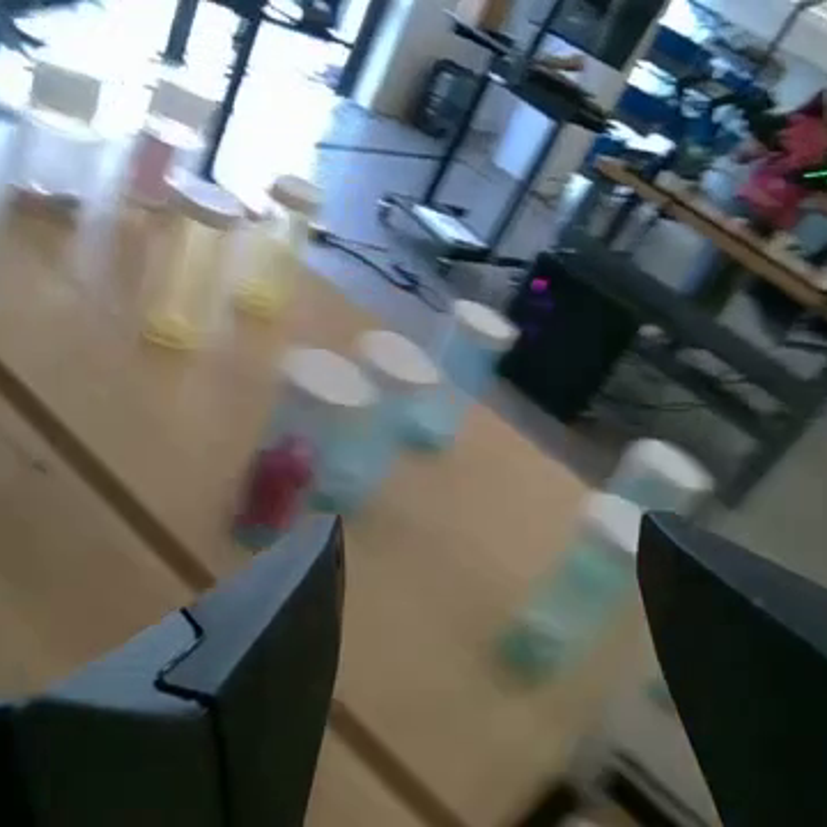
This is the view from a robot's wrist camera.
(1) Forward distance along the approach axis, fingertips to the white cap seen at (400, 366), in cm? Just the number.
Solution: 12.7
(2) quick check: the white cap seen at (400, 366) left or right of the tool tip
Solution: left
